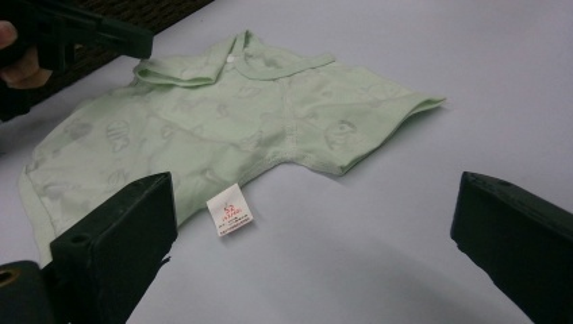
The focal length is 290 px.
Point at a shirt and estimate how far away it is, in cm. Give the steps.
Location: (223, 127)
Edge pixels: (19, 187), (378, 75)
Apparent span = sqrt((378 - 19)^2 + (187 - 75)^2) = 376 px
Actual span: about 29.2 cm
Distance = focal length * actual span / apparent span = 290 * 29.2 / 376 = 22.5 cm
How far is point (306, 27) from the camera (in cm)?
30.4
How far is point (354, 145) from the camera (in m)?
0.176
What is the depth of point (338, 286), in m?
0.125
